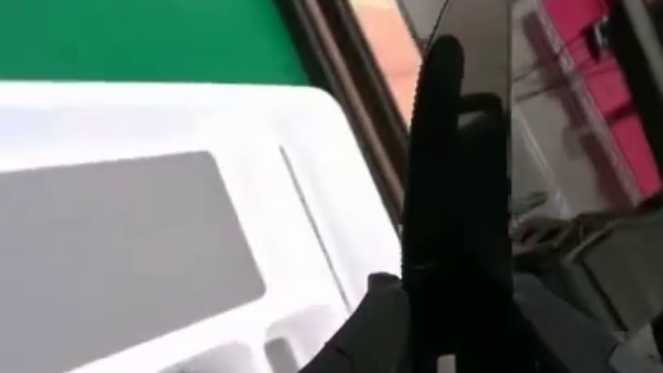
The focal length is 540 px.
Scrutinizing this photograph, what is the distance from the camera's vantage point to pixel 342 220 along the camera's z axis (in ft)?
1.19

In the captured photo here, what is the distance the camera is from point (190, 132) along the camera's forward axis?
0.32 m

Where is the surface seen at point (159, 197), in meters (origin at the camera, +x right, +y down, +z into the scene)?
(-0.091, 0.006, 0.303)

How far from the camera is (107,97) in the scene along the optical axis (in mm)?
257

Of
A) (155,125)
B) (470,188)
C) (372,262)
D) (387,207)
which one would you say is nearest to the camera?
(470,188)

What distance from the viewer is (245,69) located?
0.39 meters

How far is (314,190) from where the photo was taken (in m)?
0.37

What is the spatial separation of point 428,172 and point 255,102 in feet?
0.79

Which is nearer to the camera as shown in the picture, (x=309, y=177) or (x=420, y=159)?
(x=420, y=159)

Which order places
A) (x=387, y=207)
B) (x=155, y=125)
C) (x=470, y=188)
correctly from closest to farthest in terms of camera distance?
1. (x=470, y=188)
2. (x=155, y=125)
3. (x=387, y=207)

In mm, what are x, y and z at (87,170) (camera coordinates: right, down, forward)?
(-120, -7, 285)

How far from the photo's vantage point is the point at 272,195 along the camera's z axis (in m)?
0.35

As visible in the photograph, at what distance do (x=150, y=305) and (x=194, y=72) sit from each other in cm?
15.4

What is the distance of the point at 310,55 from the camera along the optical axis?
0.43m

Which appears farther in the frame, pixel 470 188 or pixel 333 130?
pixel 333 130

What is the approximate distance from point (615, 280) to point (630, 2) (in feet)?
2.31

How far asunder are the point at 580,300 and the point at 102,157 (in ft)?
0.92

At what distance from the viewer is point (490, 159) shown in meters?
0.09

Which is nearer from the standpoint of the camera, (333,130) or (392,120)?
(333,130)

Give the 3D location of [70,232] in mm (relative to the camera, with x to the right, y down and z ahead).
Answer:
(-120, 22, 267)

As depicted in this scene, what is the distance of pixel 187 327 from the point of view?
0.927 feet

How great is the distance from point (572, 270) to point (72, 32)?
0.31 meters
